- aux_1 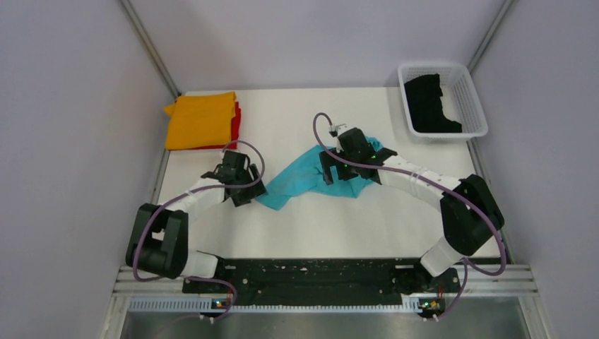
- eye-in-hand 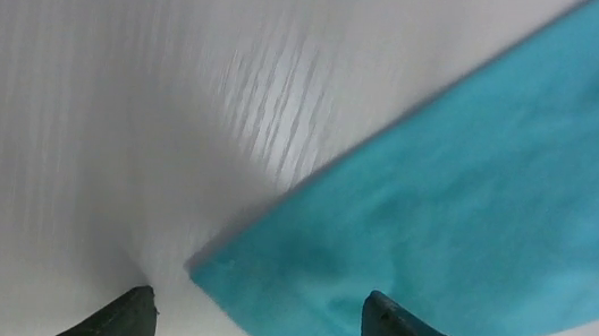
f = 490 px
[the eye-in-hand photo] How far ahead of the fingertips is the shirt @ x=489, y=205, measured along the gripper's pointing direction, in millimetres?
37mm or so.

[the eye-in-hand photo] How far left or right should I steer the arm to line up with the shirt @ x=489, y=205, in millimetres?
I'd say 82mm to the right.

